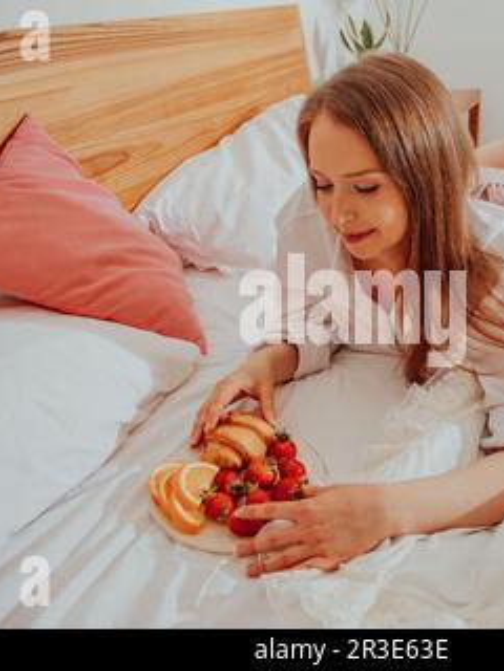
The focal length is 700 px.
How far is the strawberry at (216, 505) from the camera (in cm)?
83.1
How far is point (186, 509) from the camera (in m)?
0.813
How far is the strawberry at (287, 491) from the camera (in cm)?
84.4
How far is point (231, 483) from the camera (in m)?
0.862
